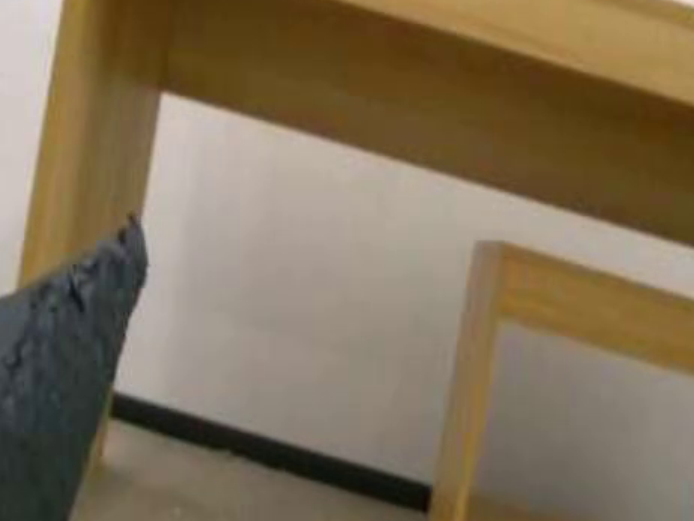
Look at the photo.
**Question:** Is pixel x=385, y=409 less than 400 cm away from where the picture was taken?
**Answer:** Yes

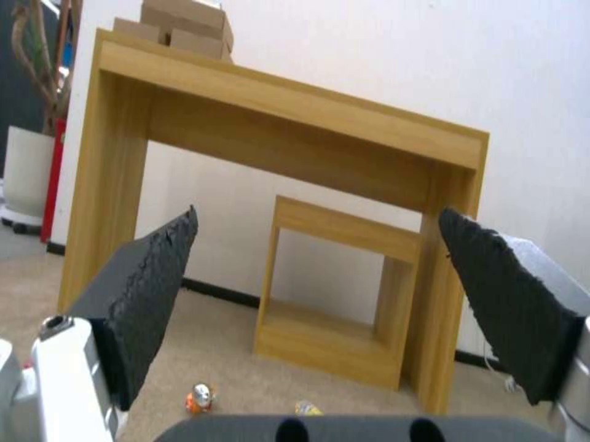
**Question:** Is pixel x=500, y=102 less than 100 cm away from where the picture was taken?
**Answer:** No

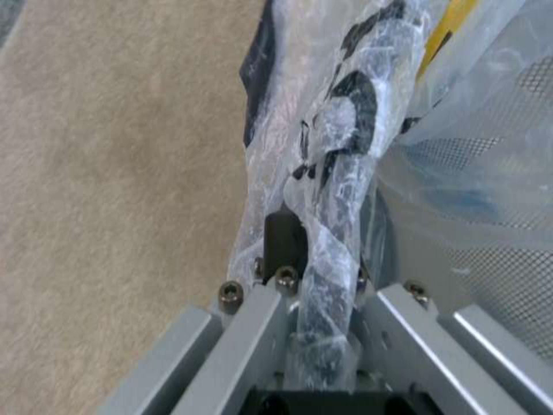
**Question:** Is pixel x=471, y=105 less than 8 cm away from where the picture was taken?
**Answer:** No

